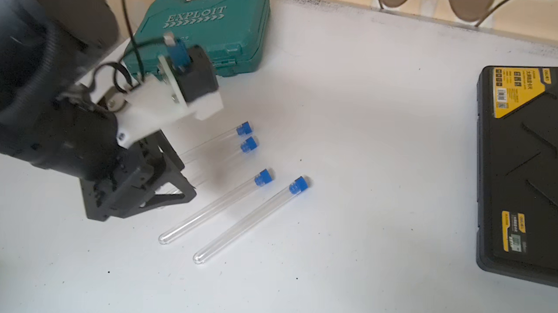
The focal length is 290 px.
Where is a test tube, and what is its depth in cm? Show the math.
Pixel: (299, 185)
Endpoints: (194, 261), (305, 181)
Span in pixels = √((305 − 194)² + (261 − 181)²) = 137 px
True span ≈ 16.6 cm
Depth = focal length × true span / span in pixels = 290 × 16.6 / 137 = 35.1 cm
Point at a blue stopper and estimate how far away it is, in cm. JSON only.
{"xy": [261, 178], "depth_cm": 38.9}
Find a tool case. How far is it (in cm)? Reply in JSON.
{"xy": [221, 23], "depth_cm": 51.6}
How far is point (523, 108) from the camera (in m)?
0.337
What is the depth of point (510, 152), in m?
0.314
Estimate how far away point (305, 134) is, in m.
0.421
